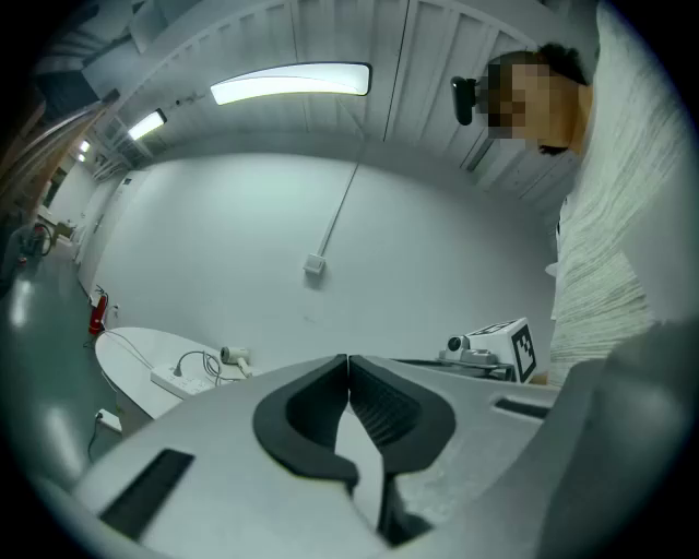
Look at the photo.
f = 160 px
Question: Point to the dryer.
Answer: (234, 355)

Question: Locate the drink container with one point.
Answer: not in this picture

